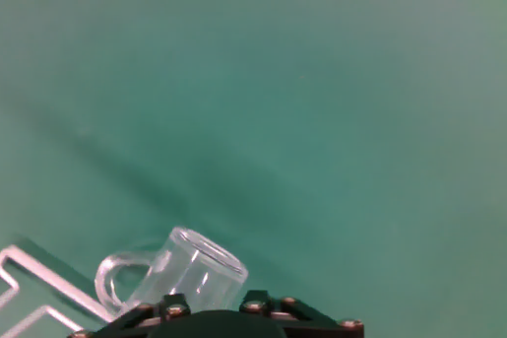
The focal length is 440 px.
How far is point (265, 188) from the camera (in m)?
0.392
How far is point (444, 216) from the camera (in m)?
0.395
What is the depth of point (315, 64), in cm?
37.0
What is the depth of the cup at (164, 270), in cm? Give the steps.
Actual size ≈ 13.4 cm
Edges: (97, 274), (243, 266)
Apparent size = √((243 − 97)² + (274 − 266)²) = 146 px
Depth = focal length × actual size ÷ apparent size = 440 × 13.4 ÷ 146 = 40.4 cm
